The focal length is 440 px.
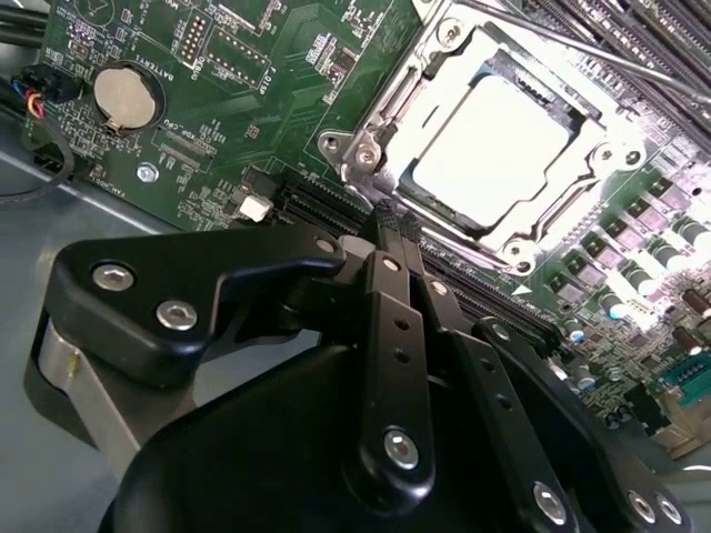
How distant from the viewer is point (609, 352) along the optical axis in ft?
0.683

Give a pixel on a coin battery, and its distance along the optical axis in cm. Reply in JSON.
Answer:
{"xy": [121, 96], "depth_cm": 14.4}

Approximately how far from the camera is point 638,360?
0.210 meters

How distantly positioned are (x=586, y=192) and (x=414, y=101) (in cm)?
7.2

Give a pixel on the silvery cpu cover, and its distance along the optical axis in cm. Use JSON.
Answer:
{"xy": [383, 128], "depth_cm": 14.9}

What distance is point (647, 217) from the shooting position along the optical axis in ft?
0.535

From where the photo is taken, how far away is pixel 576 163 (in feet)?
0.502

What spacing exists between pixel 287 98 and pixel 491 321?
9.8 centimetres

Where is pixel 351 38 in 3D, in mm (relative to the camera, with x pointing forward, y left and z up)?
(139, 1, 72)

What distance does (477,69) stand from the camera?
5.40 inches

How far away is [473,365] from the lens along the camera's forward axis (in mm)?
90

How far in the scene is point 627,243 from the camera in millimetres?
169

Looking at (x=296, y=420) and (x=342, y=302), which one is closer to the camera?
(x=296, y=420)

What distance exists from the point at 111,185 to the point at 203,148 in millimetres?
41

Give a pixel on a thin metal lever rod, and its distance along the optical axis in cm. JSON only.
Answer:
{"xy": [589, 50], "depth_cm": 13.8}

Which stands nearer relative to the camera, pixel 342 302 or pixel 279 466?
pixel 279 466

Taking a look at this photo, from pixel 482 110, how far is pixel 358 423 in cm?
11.5

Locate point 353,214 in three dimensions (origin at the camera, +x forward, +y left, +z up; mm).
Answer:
(170, 0, 19)

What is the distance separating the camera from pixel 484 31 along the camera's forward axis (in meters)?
0.133
